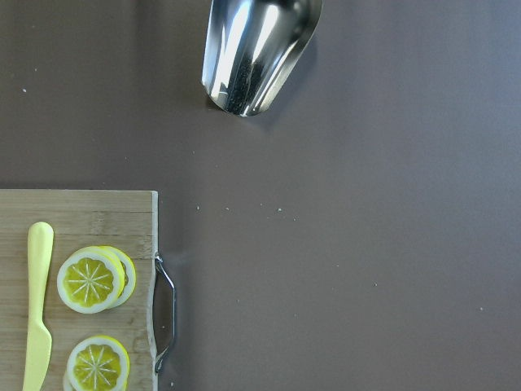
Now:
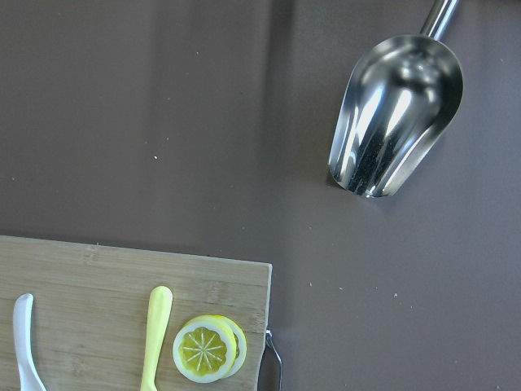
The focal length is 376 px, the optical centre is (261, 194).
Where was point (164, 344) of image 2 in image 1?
[49, 282]
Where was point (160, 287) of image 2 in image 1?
[38, 224]
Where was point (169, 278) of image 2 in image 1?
[48, 214]
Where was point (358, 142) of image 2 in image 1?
[229, 63]
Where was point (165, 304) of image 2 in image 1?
[46, 240]
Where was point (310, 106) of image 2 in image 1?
[184, 29]
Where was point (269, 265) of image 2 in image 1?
[154, 192]
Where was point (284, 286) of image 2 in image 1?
[172, 212]
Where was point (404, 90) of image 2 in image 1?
[270, 5]
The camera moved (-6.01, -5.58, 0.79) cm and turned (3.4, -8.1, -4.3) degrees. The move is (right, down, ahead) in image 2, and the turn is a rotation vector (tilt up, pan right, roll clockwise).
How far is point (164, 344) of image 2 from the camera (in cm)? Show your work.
In image 1: (49, 282)
Lens distortion: small
Corrected for the turn = (49, 282) rotated by (-3.4, 8.1, 4.3) degrees = (106, 286)
Disparity in x = 106 - 164 = -58 px
Pixels from centre = 106 - 261 = -155 px
Depth = (focal length * move right - pixels from centre * move ahead) / disparity = (376 * (-6.01) - (-155) * 0.79) / (-58) = (-2259.76 - (-122.45)) / (-58) = -2137.31 / (-58) = 36.9 cm
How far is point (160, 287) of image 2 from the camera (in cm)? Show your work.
In image 1: (38, 224)
Lens distortion: small
Corrected for the turn = (38, 224) rotated by (-3.4, 8.1, 4.3) degrees = (102, 230)
Disparity in x = 102 - 160 = -58 px
Pixels from centre = 102 - 261 = -159 px
Depth = (focal length * move right - pixels from centre * move ahead) / disparity = (376 * (-6.01) - (-159) * 0.79) / (-58) = (-2259.76 - (-125.61)) / (-58) = -2134.15 / (-58) = 36.8 cm
